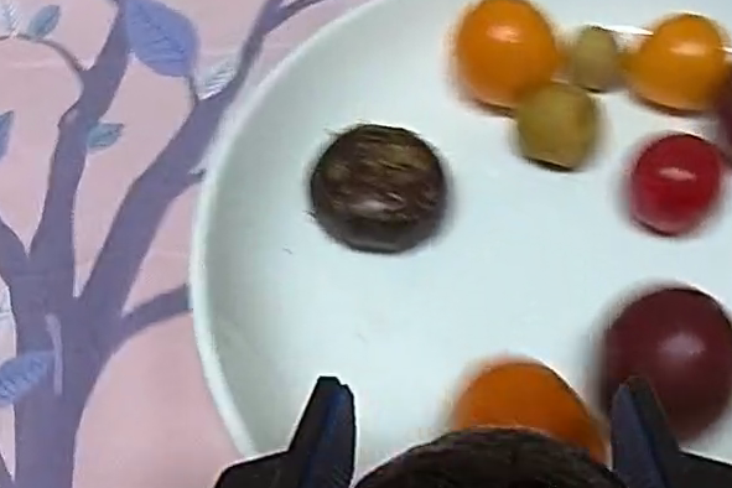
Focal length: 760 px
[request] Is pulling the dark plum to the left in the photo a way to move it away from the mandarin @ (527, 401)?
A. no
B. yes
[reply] A. no
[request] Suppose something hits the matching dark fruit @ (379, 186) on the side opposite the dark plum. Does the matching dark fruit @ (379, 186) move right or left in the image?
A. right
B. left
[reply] A. right
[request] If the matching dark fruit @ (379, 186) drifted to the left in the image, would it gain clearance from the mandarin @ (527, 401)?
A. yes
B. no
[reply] A. yes
